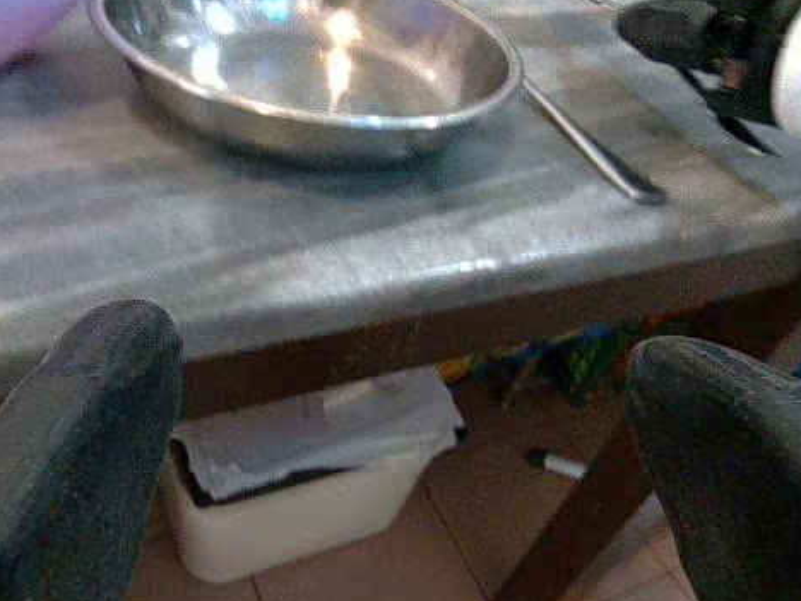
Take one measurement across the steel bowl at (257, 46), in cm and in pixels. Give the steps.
Real size ≈ 14.6 cm
Endpoints: (89, 11), (505, 99)
Size in the image = √((505 - 89)² + (99 - 11)²) = 425 px
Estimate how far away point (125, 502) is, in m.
0.078
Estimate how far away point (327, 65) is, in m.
0.293
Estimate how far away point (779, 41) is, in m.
0.257
